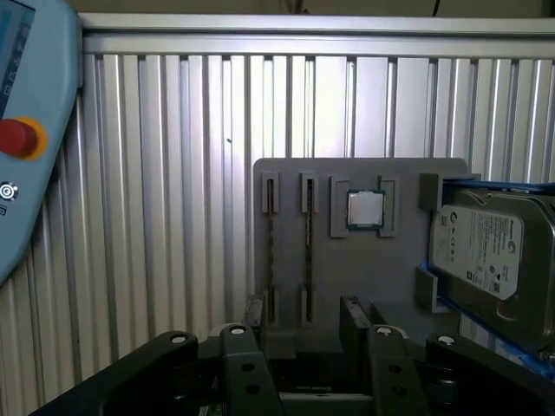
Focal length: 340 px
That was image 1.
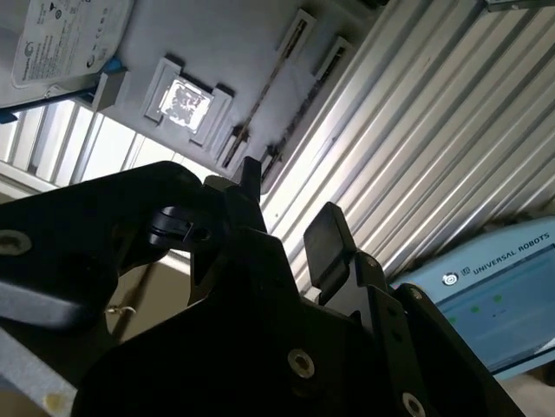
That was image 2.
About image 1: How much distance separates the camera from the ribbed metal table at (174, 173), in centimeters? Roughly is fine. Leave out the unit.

33

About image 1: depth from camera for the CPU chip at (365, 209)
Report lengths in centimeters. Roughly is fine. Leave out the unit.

32

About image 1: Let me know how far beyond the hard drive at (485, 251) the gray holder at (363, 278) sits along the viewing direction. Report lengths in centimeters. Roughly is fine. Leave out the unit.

9

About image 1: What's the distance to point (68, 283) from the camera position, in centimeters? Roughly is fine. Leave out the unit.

35

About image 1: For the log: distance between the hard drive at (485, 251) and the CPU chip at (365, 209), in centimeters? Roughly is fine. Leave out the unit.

11

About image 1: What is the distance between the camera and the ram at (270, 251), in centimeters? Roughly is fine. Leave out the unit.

33

